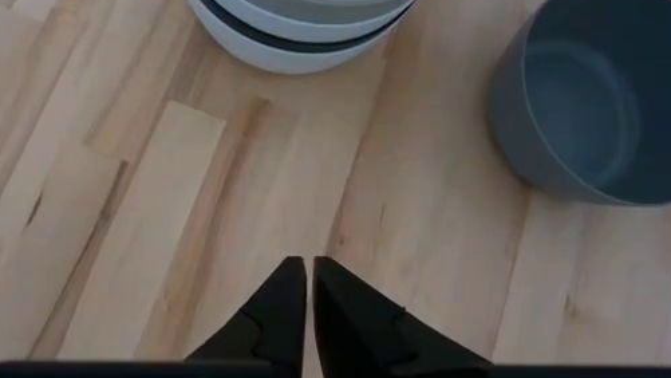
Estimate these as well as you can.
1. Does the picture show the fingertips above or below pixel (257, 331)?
The fingertips appear above pixel (257, 331) in the picture.
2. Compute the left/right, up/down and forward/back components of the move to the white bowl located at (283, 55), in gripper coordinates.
Using the gripper's own axes, the move from the fingertips to the white bowl located at (283, 55) is 4 millimetres left, 51 millimetres up and 173 millimetres forward.
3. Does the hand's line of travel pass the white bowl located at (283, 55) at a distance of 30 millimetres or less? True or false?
false
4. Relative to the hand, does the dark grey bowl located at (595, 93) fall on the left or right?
The lateral correction needed for the dark grey bowl located at (595, 93) is to the right.
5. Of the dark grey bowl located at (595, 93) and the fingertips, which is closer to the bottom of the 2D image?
The fingertips are closer to the bottom edge than the dark grey bowl located at (595, 93).
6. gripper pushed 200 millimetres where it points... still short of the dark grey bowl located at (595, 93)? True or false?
true
